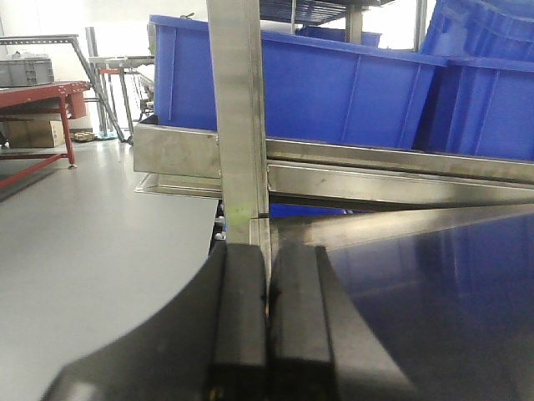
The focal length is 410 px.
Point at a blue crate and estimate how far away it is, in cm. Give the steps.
Position in the image: (482, 116)
Edges: (477, 154), (487, 59)
Span in pixels = √((487 − 477)² + (154 − 59)²) = 96 px
Physical span ≈ 14.3 cm
Distance from the camera = focal length × physical span ÷ span in pixels = 410 × 14.3 ÷ 96 = 61.1 cm
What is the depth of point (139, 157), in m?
0.615
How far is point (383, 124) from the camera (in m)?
0.687
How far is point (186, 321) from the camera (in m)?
0.078
